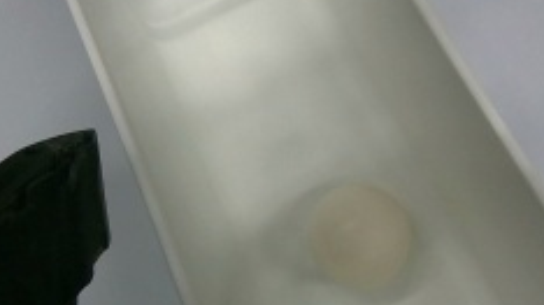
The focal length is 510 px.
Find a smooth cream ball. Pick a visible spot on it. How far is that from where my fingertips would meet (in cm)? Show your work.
Where the fingertips would meet: at (350, 166), depth ≈ 11.4 cm
Smooth cream ball: at (359, 229), depth ≈ 21.8 cm
Forward = object depth - fingertip depth = 21.8 - 11.4 = 10.4 cm
Right of the fingertips ≈ 1.3 cm
Down from the fingertips ≈ 3.4 cm
Total distance = √(forward² + right² + down²) = √(10.4² + 1.3² + 3.4²) = 11.0 cm
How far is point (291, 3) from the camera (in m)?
0.253
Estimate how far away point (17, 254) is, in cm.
6.4
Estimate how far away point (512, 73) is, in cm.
23.2
